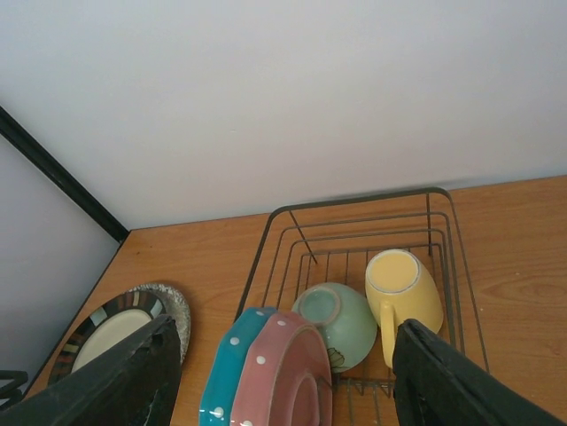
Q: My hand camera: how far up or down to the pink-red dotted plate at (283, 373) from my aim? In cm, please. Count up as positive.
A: -18.1
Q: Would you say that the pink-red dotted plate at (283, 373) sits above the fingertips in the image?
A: no
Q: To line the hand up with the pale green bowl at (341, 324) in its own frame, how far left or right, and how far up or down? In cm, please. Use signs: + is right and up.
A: (+6.4, -23.4)
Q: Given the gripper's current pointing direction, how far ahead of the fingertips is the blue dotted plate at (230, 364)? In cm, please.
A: 12.4
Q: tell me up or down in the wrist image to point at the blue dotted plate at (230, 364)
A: down
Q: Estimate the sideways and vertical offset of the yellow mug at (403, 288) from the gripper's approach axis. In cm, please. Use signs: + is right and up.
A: (+11.7, -15.8)
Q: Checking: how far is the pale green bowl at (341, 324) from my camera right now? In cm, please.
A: 40.9
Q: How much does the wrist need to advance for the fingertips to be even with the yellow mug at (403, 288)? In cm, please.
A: 20.5
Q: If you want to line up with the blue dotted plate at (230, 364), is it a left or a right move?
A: left
